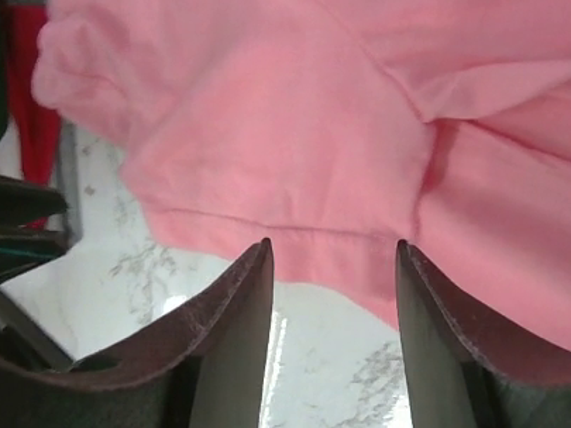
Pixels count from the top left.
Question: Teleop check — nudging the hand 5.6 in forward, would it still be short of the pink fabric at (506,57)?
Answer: Nope.

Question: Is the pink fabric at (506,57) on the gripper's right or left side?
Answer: right

